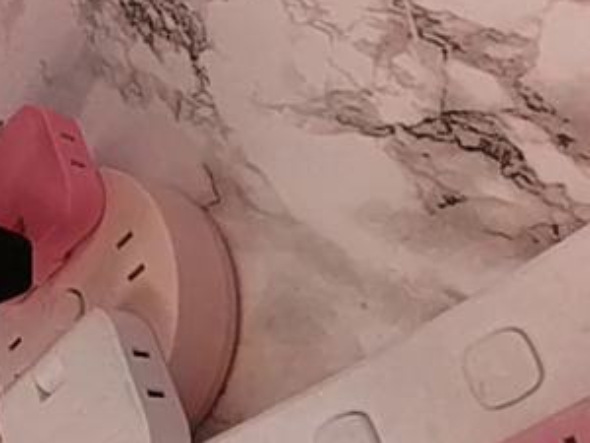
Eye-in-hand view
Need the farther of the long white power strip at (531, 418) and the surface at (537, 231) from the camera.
The surface at (537, 231).
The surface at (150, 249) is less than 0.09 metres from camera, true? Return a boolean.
False
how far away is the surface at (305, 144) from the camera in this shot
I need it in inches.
8.6 inches.
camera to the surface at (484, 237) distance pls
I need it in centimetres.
18.1 centimetres.
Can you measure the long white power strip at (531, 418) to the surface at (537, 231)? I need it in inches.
2.2 inches.
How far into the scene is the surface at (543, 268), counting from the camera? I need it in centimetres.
14.1 centimetres.
